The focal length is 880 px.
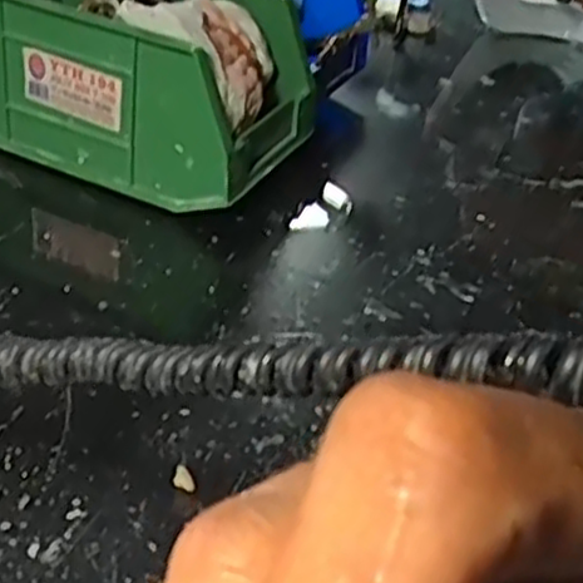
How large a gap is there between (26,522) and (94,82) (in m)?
0.220

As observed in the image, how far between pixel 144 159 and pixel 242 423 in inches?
6.27

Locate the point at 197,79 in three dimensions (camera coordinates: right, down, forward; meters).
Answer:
(-0.041, -0.093, 0.381)

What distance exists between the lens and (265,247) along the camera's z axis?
41.4 centimetres

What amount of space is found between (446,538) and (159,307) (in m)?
0.296

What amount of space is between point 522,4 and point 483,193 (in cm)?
31.0

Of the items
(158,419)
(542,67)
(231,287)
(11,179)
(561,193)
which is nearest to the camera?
(158,419)

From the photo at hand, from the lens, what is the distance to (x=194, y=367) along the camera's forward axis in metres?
0.165

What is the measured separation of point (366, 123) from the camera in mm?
550

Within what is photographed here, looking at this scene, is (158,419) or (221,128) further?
(221,128)

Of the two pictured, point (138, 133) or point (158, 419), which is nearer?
point (158, 419)

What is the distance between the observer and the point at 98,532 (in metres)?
0.274

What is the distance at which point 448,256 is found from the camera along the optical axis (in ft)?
1.388

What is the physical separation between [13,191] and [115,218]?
0.052 metres

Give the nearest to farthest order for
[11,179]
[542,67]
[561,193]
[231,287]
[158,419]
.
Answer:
1. [158,419]
2. [231,287]
3. [11,179]
4. [561,193]
5. [542,67]

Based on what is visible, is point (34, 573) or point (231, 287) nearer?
point (34, 573)

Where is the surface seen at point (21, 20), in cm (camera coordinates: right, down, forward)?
(-12.8, -12.9, 40.8)

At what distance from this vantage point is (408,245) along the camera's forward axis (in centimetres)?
43.0

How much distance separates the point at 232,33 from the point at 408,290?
151mm

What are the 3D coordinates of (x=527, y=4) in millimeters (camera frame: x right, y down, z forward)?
(189, -230, 702)

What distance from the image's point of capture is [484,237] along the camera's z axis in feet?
1.451

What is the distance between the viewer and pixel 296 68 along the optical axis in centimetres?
45.8

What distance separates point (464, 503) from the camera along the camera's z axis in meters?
0.083
